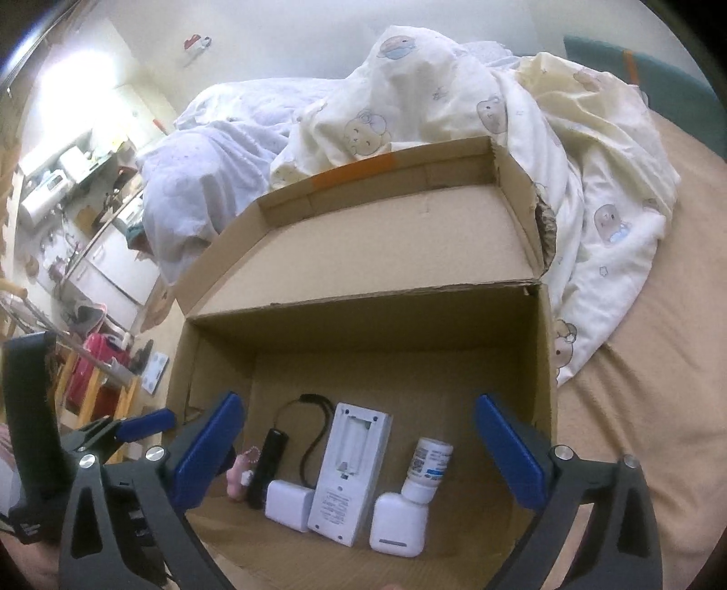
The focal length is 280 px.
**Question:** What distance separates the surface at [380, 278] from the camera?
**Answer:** 0.156 m

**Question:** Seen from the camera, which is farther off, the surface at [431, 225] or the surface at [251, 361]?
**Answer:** the surface at [251, 361]

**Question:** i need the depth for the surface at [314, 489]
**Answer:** 0.206 m

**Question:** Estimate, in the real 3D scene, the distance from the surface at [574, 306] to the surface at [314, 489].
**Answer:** 0.275 m

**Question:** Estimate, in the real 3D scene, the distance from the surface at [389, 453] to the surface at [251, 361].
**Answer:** 0.184 m

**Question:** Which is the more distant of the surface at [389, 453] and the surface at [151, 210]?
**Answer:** the surface at [151, 210]

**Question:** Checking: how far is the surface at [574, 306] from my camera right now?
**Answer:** 0.190 m

